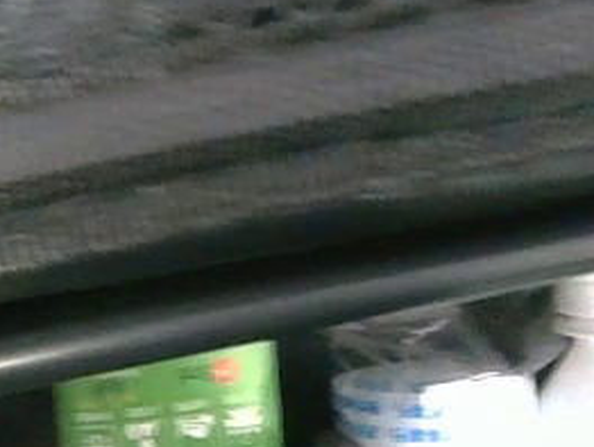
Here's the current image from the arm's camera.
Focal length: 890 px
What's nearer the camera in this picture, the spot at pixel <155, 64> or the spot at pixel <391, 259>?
spot at pixel <155, 64>
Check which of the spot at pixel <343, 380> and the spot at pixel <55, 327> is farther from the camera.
spot at pixel <343, 380>
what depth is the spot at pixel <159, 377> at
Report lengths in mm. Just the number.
129
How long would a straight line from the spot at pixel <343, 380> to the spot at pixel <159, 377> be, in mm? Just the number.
28
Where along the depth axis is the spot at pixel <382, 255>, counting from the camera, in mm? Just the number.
80
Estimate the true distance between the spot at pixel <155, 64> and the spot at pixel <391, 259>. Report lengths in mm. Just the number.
31
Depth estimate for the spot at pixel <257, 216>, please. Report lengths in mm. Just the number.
65
